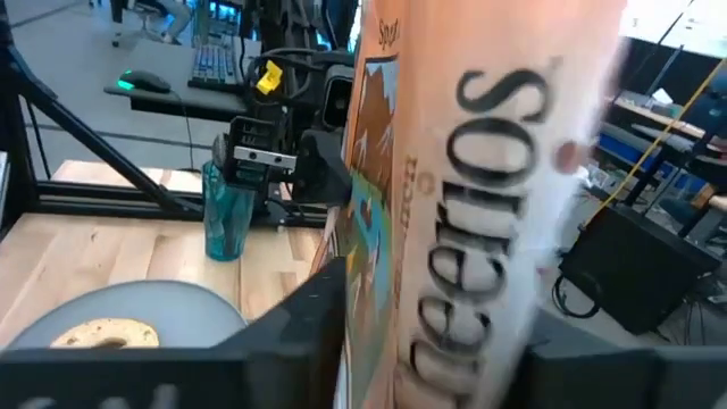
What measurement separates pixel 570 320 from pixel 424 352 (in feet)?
8.057

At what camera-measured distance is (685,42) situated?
346.3 centimetres

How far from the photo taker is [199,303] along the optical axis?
1.715 feet

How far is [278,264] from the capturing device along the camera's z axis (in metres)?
0.654

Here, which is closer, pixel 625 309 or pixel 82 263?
pixel 82 263

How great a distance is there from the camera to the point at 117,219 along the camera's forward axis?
636 mm

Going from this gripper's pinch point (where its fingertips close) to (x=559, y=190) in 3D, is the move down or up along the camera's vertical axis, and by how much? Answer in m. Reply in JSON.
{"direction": "up", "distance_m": 0.021}

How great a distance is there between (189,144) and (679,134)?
10.867 ft

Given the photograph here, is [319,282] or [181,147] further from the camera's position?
[181,147]

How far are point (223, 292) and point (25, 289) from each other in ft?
0.806

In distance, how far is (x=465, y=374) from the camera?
0.058 m

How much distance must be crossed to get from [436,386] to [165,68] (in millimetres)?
1301

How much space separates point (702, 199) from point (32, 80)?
3211mm

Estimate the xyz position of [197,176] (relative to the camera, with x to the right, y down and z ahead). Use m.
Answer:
(-0.359, -0.067, 0.806)

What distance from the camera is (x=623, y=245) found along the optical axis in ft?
7.103

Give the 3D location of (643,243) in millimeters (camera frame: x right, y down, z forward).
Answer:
(1615, 208, 2080)

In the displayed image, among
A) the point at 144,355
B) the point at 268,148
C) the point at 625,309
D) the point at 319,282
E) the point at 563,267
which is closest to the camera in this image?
the point at 144,355

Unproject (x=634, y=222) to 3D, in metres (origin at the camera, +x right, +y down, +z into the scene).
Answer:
(1.603, 0.087, 2.133)

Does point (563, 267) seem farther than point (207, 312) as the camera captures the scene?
Yes

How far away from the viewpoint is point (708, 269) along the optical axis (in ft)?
6.179

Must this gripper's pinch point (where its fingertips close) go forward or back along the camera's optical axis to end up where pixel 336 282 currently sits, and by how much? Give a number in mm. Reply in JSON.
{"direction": "back", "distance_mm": 24}

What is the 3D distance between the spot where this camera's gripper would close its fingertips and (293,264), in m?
0.576

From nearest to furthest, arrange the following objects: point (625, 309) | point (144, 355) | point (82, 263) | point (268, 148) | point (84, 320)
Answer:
point (144, 355) → point (268, 148) → point (84, 320) → point (82, 263) → point (625, 309)

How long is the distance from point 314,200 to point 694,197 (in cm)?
307.4

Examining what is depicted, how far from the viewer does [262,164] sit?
0.306 meters

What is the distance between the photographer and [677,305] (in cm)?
198.6

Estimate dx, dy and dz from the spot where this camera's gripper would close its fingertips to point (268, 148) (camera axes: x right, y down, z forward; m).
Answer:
(-0.086, -0.067, 0.195)
